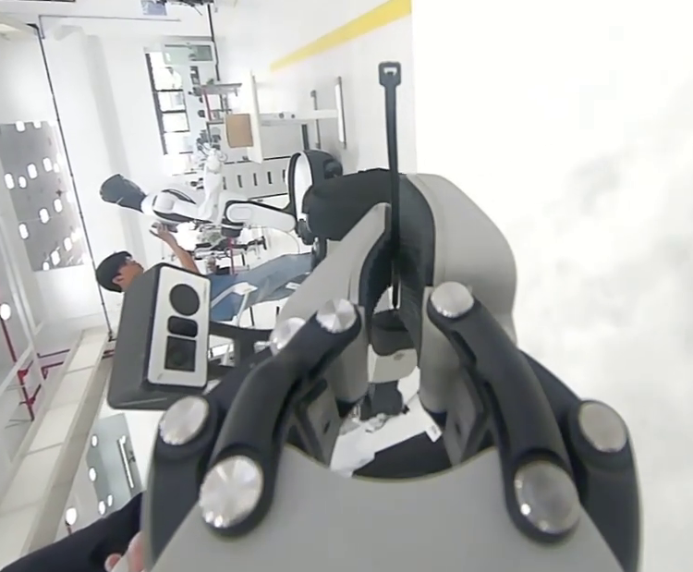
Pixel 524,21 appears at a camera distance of 26.8 cm.
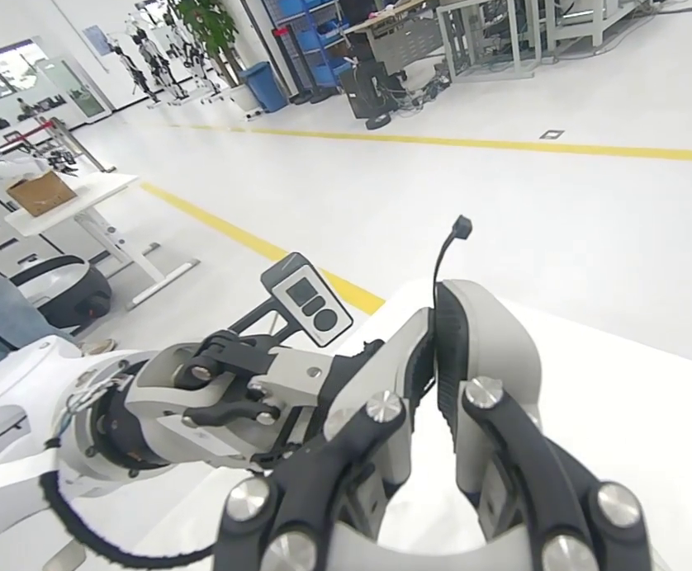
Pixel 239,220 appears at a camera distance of 309.3 cm.
